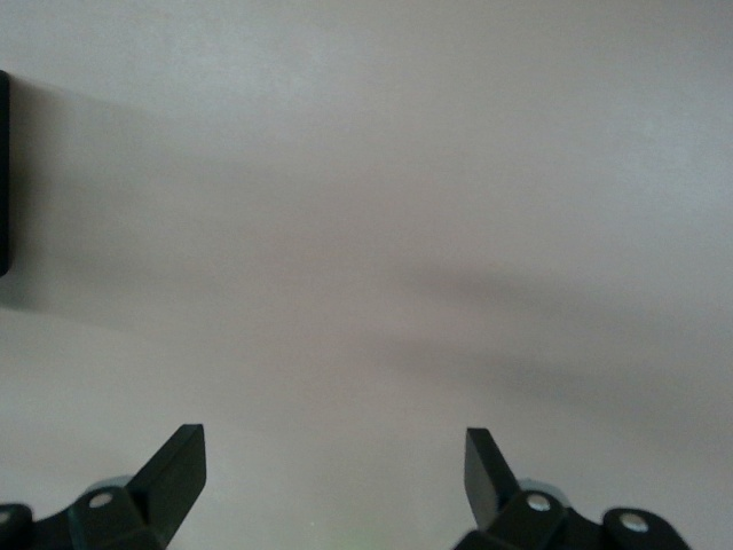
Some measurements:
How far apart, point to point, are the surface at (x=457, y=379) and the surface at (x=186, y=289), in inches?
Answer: Somewhere around 13 inches.
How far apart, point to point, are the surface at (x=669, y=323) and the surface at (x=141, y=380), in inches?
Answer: Somewhere around 24 inches.
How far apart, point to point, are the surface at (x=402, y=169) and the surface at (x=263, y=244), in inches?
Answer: Somewhere around 7 inches.
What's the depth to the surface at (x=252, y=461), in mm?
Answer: Around 552 millimeters.
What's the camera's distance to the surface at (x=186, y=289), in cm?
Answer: Around 50 centimeters.
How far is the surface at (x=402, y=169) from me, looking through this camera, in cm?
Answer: Around 45 centimeters.
